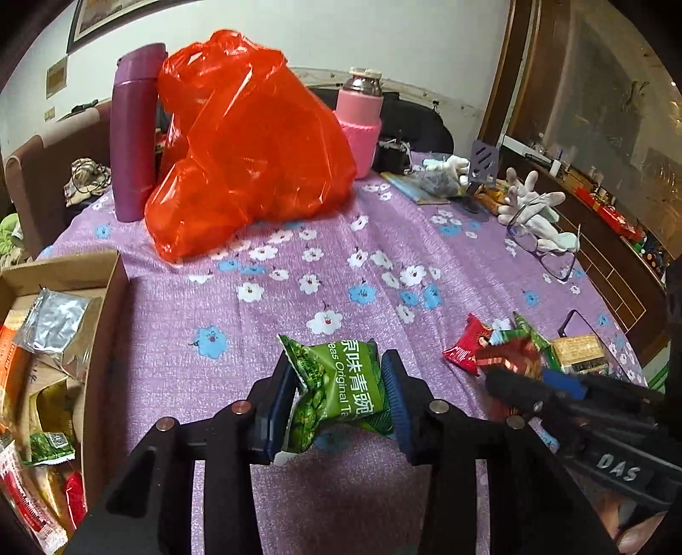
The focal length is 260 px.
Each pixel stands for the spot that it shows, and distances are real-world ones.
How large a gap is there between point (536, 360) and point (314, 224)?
24.4 centimetres

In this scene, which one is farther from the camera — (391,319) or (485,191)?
(485,191)

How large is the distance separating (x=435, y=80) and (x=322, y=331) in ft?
5.92

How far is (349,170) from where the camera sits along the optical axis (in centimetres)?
29.4

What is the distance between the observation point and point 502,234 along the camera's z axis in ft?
1.19

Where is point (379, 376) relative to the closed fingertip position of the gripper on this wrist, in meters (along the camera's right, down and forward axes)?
(0.017, 0.003, -0.023)

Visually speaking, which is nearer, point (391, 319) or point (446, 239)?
point (391, 319)

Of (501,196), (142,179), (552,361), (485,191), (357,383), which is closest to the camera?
(357,383)

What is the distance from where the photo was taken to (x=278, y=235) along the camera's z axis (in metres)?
0.26

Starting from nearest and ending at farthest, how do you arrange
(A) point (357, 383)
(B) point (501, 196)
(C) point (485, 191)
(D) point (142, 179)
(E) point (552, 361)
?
(A) point (357, 383) → (E) point (552, 361) → (D) point (142, 179) → (B) point (501, 196) → (C) point (485, 191)

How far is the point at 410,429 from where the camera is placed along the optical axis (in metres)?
0.07

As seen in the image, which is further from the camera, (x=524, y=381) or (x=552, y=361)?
(x=552, y=361)

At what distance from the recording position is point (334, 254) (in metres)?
0.25

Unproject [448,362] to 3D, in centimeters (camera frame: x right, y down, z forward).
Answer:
(8.2, 5.7, 18.1)

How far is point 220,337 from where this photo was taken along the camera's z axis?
17.1 centimetres

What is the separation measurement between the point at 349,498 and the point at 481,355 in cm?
11.5

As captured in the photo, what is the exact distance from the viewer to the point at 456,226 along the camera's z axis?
0.34 meters

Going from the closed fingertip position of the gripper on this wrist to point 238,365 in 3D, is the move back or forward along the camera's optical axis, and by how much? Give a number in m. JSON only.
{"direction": "forward", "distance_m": 0.028}

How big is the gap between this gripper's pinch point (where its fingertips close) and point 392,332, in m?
0.07

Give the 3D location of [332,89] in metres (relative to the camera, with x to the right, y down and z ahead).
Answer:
(-0.044, -1.113, 1.171)

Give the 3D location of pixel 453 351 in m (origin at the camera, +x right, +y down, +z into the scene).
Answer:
(0.085, 0.048, 0.180)

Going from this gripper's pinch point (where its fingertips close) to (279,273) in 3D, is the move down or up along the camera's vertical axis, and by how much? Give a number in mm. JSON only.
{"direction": "up", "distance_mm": 48}

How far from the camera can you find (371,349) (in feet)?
0.38

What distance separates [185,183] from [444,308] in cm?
25.9

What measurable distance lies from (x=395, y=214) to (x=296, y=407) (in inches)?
11.39

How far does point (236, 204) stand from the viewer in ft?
0.74

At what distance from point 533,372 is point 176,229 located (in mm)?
296
